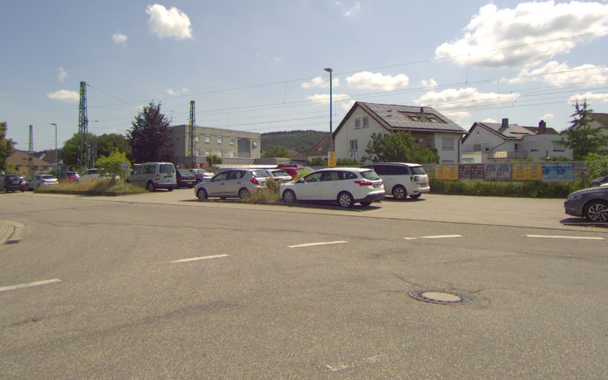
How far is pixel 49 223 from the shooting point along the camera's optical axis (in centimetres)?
1249

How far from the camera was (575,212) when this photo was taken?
1373 cm

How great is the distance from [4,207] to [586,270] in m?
19.4

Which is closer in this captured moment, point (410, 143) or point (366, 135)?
point (410, 143)

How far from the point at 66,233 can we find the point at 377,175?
11065mm

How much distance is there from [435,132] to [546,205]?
41503mm

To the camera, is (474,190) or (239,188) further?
(474,190)

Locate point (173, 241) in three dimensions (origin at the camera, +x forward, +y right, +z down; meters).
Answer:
(9.21, -2.82, 1.06)

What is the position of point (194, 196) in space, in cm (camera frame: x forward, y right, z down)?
(2067, -530, 33)

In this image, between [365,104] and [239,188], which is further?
[365,104]

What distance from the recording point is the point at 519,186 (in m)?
22.5

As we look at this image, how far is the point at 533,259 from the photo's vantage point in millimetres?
7741

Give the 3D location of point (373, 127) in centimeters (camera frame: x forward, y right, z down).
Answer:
(5455, 840, -746)

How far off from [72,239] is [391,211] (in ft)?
31.2

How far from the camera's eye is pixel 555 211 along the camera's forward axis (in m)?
14.1

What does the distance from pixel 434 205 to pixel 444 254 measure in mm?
8033

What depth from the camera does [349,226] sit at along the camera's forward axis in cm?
1159

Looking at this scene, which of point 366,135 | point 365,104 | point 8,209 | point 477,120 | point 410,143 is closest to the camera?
point 8,209

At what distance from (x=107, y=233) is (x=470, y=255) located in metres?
8.19

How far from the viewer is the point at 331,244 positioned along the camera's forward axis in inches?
349

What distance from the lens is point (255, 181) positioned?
62.4ft

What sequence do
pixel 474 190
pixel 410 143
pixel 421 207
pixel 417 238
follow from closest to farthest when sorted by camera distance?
pixel 417 238
pixel 421 207
pixel 474 190
pixel 410 143

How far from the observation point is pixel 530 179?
74.1 ft
